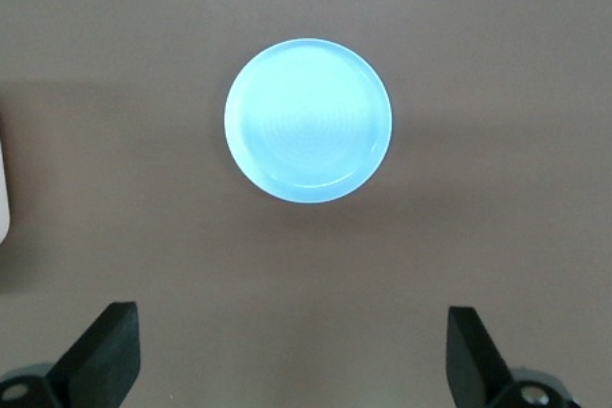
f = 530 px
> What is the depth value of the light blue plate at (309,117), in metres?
0.596 m
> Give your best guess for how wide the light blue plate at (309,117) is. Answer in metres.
0.185 m
